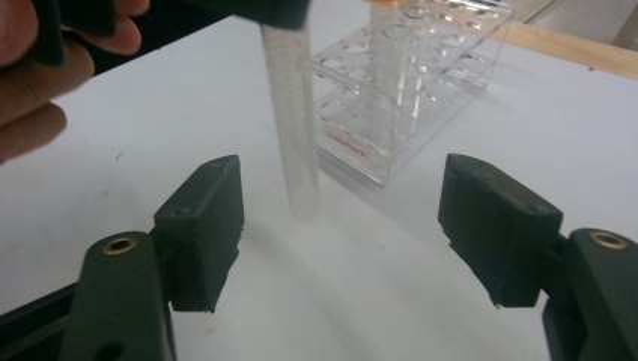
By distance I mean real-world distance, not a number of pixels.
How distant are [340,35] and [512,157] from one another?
9.68 inches

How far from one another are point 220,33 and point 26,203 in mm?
283

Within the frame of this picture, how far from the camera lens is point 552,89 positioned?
295mm

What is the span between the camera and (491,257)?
7.9 cm

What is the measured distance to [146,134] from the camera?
0.976ft

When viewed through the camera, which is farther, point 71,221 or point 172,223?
point 71,221

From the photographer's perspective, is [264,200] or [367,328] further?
[264,200]

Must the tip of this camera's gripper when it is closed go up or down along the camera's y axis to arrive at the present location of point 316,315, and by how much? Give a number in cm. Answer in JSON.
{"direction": "down", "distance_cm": 6.9}

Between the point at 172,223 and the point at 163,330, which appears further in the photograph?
the point at 172,223

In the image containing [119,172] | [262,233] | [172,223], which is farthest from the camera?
[119,172]

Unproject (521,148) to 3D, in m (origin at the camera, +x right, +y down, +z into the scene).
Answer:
(0.158, -0.025, 0.253)

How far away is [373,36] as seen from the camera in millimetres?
185

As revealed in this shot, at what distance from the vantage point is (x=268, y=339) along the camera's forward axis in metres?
0.177

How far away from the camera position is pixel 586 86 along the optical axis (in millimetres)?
295

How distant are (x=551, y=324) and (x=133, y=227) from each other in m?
0.244

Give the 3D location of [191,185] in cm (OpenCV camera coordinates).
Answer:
(-3.2, 0.1, 8.3)

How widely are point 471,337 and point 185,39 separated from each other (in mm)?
436

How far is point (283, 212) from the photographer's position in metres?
0.230

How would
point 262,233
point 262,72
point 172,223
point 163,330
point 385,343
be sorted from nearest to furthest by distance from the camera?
point 163,330 → point 172,223 → point 385,343 → point 262,233 → point 262,72

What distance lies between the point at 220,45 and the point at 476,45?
29.4 cm

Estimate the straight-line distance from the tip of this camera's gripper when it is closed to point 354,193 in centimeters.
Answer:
12.6

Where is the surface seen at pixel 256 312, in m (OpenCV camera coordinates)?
(-0.036, 0.076, 0.187)

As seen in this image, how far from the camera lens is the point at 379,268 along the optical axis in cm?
19.9

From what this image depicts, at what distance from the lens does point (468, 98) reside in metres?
0.289

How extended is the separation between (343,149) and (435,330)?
136mm

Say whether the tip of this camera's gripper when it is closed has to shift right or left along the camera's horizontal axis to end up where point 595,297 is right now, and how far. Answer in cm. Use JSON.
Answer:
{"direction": "right", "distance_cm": 3.7}

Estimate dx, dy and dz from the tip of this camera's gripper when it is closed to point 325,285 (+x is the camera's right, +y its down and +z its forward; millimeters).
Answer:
(-5, 56, 83)
